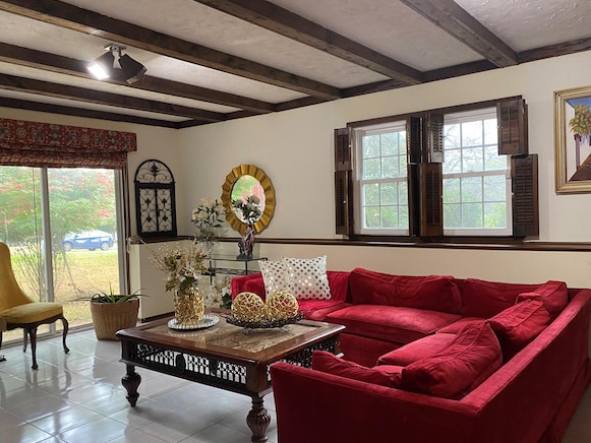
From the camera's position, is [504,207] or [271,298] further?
[504,207]

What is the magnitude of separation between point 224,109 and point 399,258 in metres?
2.72

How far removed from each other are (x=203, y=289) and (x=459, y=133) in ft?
10.5

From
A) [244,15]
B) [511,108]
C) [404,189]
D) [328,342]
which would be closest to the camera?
[244,15]

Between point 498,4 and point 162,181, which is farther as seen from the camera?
point 162,181

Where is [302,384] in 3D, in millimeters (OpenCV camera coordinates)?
(27, 615, 1855)

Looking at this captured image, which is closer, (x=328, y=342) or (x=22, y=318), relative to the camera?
(x=328, y=342)

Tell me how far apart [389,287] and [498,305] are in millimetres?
891

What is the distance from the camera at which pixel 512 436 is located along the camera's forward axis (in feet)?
5.68

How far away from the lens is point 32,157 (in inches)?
193

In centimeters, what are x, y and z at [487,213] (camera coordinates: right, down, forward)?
(161, -6, 417)

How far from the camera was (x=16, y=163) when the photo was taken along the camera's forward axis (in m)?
4.82

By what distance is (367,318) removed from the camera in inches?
149

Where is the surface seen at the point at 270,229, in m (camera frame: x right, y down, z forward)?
(-0.29, 0.09, 5.64)

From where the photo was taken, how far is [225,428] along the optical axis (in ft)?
9.57

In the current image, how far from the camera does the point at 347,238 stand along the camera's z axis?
16.2ft

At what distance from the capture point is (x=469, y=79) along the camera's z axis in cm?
416

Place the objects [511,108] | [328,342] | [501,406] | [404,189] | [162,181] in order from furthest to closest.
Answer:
1. [162,181]
2. [404,189]
3. [511,108]
4. [328,342]
5. [501,406]

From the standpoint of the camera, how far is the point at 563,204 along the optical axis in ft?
12.4

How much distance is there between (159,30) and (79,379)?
8.75ft

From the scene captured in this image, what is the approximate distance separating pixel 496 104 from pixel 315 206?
2014 millimetres

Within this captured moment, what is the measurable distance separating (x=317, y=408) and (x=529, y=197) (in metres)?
2.82

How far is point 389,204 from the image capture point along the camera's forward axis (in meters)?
4.75
